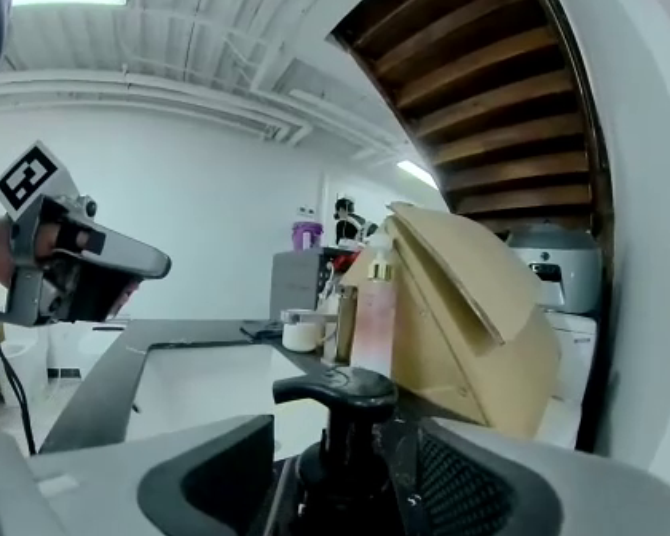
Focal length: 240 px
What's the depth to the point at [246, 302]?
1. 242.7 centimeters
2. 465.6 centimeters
1
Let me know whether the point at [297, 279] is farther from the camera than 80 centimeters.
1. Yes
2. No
1
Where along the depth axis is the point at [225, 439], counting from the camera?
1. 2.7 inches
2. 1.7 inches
1
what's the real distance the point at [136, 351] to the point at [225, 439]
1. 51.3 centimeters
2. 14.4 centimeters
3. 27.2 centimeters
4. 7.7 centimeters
1
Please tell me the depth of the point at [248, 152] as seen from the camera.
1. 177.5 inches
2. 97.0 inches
2
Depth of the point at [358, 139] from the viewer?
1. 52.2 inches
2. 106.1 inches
2
